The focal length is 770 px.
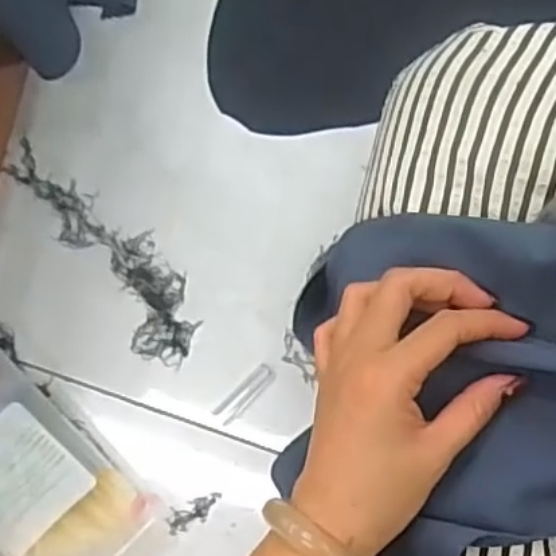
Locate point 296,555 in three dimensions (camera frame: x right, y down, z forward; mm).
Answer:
(8, 119, 326)

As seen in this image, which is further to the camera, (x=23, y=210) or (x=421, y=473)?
(x=23, y=210)

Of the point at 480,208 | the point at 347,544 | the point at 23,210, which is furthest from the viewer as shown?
the point at 23,210

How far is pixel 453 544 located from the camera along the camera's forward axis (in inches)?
13.23

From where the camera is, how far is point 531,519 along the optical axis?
338mm

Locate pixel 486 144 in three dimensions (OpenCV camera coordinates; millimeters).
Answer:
(102, -65, 374)

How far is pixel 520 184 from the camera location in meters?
0.364

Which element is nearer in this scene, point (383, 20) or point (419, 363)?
point (419, 363)

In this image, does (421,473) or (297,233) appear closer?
(421,473)

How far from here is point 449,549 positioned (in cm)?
33.6

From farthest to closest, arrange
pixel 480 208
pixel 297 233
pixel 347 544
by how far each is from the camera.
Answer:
pixel 297 233 → pixel 480 208 → pixel 347 544

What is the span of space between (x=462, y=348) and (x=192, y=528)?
0.922ft

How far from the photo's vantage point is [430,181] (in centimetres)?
38.1

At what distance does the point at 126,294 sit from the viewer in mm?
583

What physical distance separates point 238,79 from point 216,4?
0.184 ft

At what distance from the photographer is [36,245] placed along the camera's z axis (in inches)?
24.10

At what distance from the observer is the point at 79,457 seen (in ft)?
1.826

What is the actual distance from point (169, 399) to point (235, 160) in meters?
0.175

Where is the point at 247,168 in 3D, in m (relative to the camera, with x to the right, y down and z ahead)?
(-0.018, -0.075, 0.565)

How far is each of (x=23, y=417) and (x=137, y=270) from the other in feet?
0.421

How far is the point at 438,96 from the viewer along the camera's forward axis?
0.398 metres

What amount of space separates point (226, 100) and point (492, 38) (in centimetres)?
23.6

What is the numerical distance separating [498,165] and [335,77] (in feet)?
0.784
